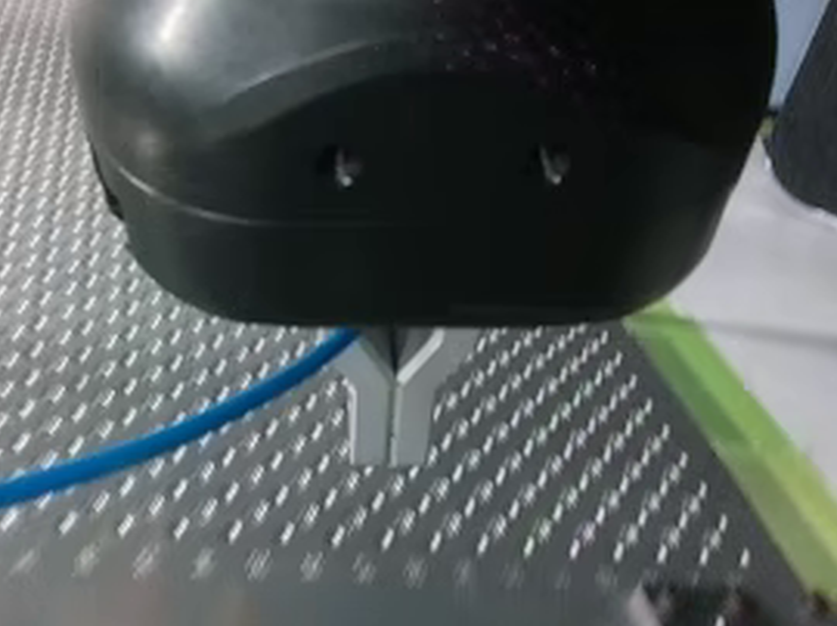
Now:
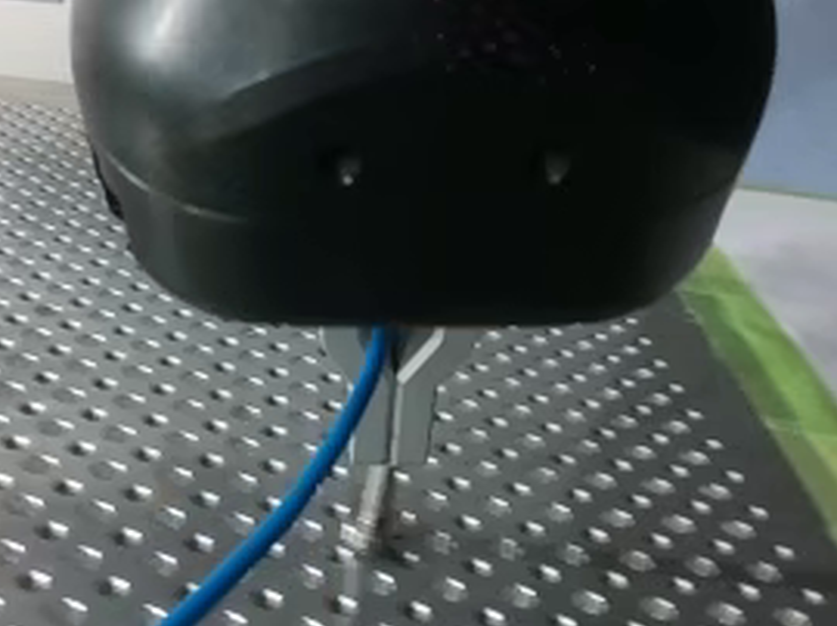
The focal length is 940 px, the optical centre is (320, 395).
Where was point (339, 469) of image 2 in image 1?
hidden
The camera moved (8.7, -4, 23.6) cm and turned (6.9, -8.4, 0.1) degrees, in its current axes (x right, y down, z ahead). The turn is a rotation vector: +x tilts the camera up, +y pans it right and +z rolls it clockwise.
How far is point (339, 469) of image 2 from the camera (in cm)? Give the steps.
Match in image 1: hidden, so can't triangulate
Depth by eye ~ 30.2 cm
